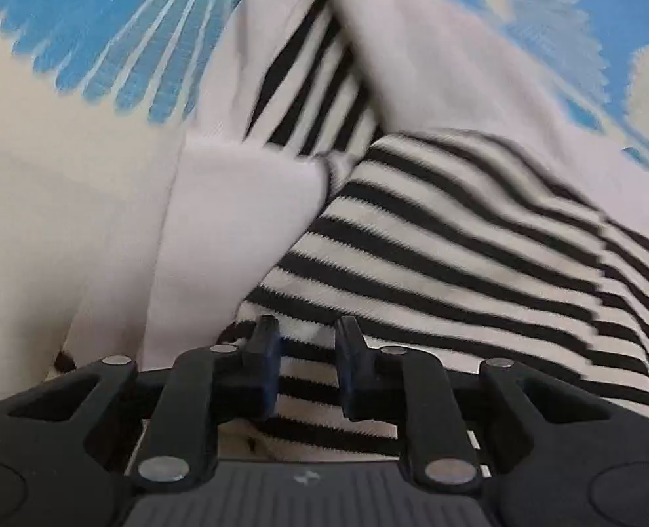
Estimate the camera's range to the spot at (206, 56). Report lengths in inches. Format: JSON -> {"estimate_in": 7.6}
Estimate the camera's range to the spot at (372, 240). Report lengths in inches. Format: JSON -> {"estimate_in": 7.0}
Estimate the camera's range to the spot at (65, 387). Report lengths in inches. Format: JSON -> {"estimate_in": 3.3}
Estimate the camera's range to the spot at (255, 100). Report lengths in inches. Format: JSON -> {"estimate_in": 7.3}
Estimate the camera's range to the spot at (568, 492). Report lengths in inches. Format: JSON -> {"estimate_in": 2.2}
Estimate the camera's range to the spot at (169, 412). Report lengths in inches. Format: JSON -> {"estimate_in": 3.1}
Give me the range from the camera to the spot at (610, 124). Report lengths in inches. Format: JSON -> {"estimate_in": 11.9}
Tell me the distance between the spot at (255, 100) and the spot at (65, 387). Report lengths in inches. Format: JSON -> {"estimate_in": 5.4}
